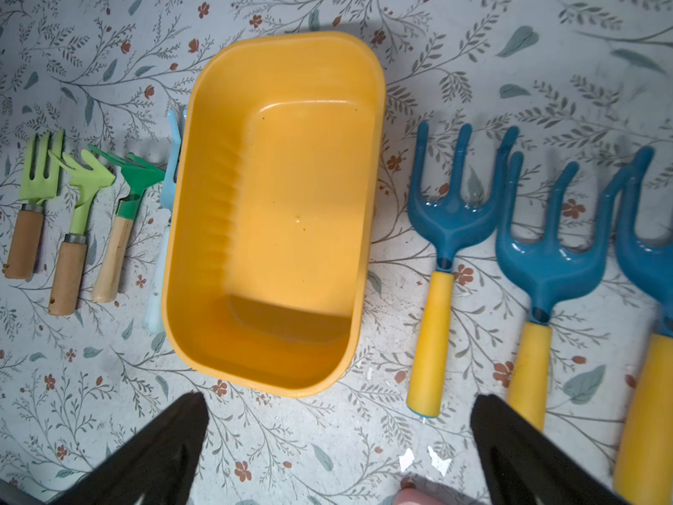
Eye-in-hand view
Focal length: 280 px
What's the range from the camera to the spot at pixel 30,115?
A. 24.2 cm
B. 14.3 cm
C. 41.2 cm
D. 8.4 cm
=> C.
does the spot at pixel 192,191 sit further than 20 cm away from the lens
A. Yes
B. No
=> A.
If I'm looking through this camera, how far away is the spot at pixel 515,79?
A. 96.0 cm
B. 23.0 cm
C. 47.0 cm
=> B.
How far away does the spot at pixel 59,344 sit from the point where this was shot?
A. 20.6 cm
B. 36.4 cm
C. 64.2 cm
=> B.
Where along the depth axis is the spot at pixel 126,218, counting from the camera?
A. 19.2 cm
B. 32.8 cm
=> B.
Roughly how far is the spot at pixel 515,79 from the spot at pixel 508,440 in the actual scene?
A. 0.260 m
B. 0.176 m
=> A.
